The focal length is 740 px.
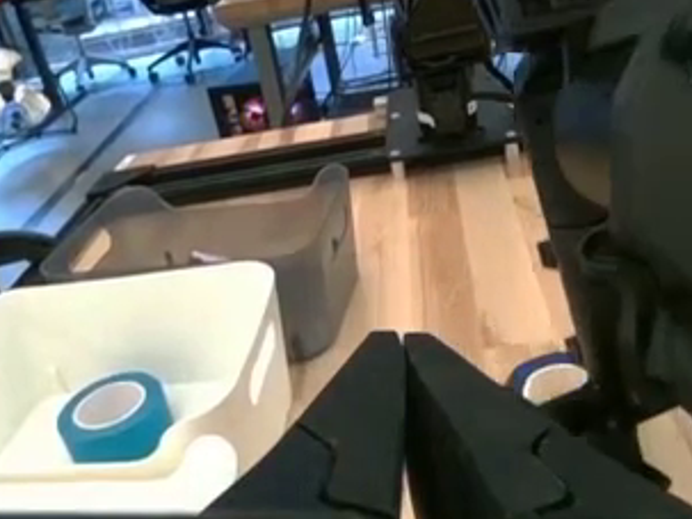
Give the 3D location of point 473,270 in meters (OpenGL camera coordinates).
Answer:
(0.092, -0.008, -0.534)

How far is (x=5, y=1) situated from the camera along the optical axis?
373.7 cm

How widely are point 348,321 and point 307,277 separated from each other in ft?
0.215

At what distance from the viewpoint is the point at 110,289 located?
1.475ft

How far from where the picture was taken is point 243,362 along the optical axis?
13.75 inches

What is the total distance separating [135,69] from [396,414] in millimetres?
4810

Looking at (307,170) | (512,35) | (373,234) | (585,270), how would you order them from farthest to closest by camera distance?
(307,170) → (373,234) → (585,270) → (512,35)

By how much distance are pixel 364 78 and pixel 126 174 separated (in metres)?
2.507

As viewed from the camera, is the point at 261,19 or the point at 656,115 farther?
the point at 261,19

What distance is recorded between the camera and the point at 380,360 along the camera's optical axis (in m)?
0.094

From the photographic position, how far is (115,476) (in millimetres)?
334

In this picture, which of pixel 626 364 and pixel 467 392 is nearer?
pixel 467 392

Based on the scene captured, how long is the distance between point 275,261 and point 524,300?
0.167 m

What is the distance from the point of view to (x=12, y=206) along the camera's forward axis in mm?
3351

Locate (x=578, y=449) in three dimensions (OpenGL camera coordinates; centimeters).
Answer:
(2.2, -1.8, -7.0)

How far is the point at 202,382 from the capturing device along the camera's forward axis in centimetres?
47.0

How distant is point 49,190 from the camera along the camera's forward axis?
3.429 m

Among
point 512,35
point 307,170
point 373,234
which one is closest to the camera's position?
point 512,35

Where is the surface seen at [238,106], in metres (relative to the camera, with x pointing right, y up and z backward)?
(-0.378, 0.540, -2.586)

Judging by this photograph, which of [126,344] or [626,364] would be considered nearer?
[626,364]

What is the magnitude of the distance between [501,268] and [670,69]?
36.7 centimetres

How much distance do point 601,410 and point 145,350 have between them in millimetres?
291

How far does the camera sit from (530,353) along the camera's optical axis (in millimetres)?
442
